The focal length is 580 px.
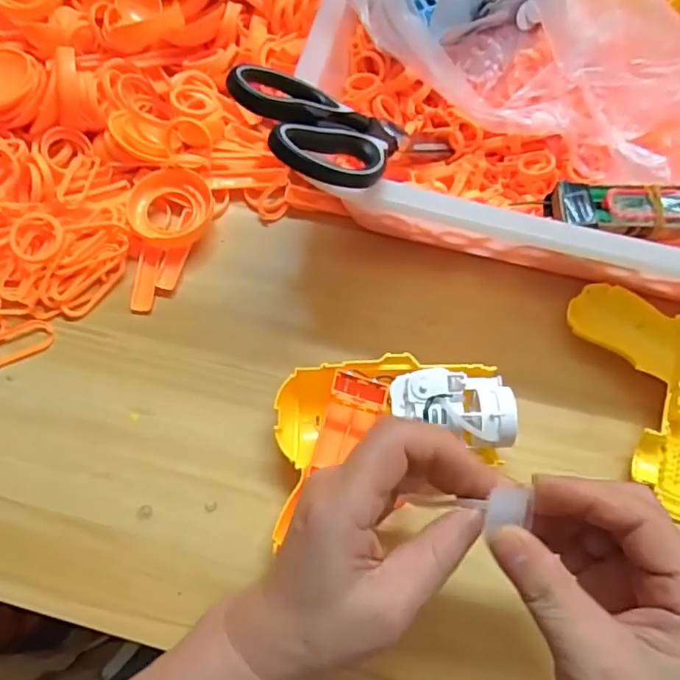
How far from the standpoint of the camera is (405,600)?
8.92 inches

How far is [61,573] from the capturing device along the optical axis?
0.324m

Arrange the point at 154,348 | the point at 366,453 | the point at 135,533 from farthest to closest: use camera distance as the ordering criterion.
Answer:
1. the point at 154,348
2. the point at 135,533
3. the point at 366,453

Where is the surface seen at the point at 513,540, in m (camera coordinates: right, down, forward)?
(0.069, 0.080, 0.228)

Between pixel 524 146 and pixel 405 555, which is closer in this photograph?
pixel 405 555

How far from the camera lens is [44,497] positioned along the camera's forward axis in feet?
1.132

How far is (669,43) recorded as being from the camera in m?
0.370

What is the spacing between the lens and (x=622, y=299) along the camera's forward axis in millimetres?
375

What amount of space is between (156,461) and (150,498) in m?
0.022

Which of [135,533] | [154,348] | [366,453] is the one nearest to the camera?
[366,453]

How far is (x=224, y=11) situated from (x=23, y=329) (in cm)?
29.1

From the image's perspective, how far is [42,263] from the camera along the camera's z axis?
389 millimetres

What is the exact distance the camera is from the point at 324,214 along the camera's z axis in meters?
0.414

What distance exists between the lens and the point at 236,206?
427 millimetres

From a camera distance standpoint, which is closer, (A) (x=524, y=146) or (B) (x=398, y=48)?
(B) (x=398, y=48)

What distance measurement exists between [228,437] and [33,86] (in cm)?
29.4

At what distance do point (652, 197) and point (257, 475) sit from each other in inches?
11.56

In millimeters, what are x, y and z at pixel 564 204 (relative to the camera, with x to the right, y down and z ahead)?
(135, -81, 344)

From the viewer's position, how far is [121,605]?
319 millimetres

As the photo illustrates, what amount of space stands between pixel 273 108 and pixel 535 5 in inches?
8.70

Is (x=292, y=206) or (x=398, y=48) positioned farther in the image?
(x=292, y=206)

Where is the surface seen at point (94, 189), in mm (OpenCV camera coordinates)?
(-175, -108, 411)

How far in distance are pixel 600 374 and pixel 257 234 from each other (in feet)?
0.816
